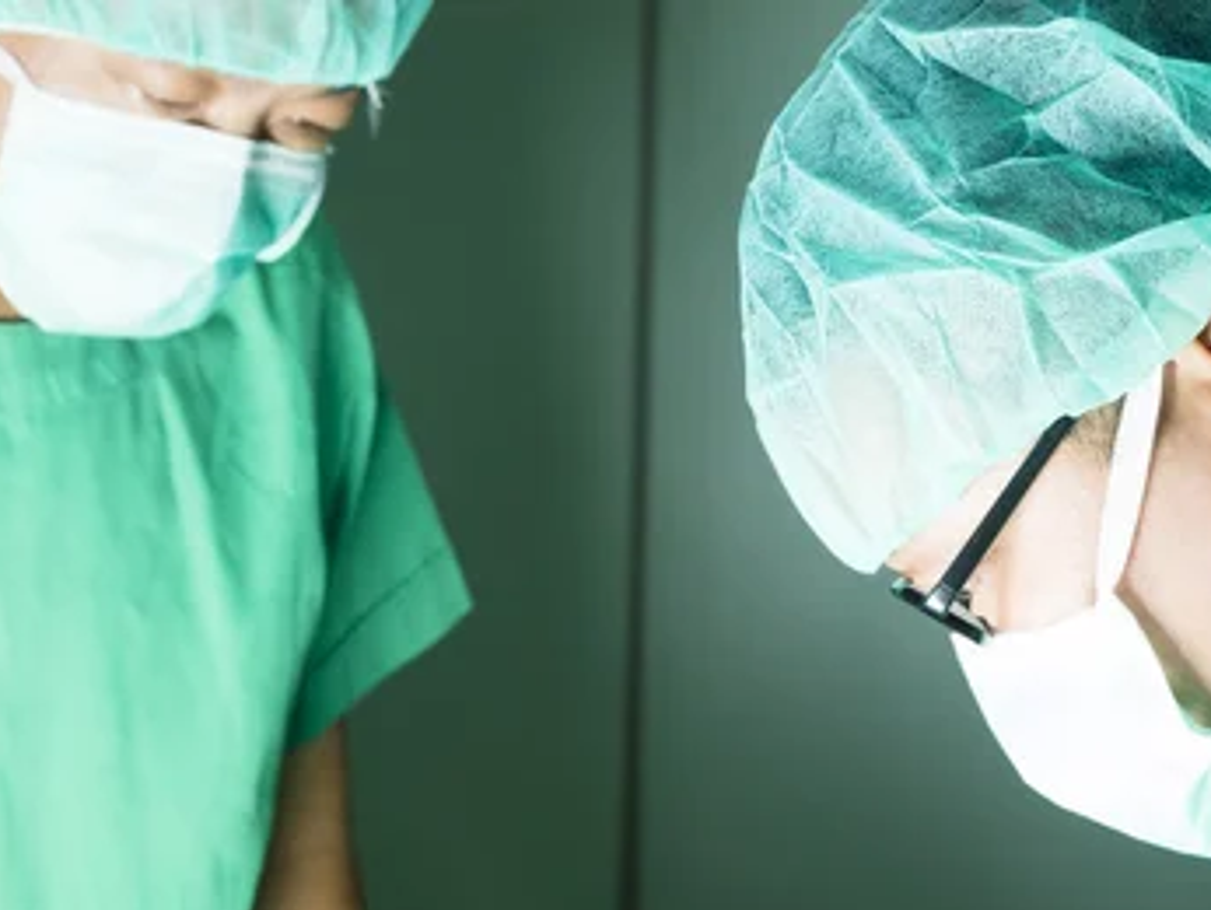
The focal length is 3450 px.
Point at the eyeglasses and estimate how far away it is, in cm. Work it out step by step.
Pixel: (981, 544)
Opposite edges: (939, 621), (1065, 418)
Size in pixels = √((1065 - 939)² + (621 - 418)²) = 239 px
Actual size ≈ 6.2 cm
Distance = focal length × actual size / size in pixels = 3450 × 6.2 / 239 = 89.5 cm
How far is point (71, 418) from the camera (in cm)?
102.7
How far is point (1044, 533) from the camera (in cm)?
87.5
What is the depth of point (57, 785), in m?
1.015
